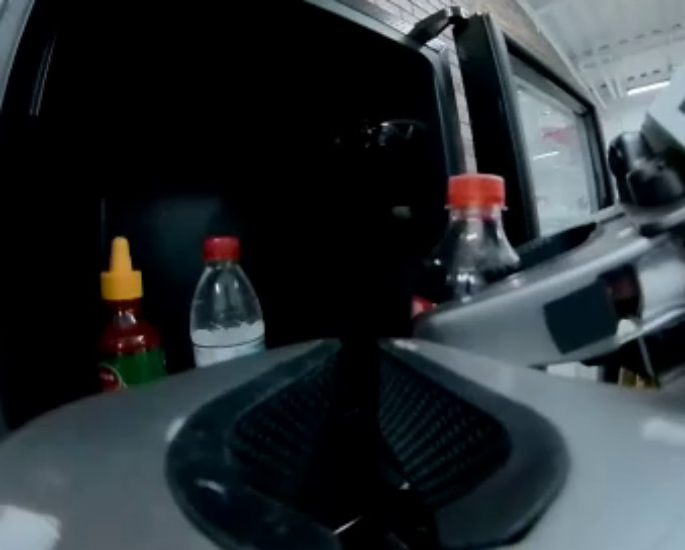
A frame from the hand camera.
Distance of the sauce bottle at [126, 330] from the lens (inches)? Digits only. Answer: 8.1
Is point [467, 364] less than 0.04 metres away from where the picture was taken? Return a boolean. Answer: false
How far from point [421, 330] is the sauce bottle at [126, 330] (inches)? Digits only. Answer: 8.2
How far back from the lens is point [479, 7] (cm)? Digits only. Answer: 107.2
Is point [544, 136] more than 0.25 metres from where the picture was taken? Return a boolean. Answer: true
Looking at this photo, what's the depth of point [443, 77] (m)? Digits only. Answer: 0.253
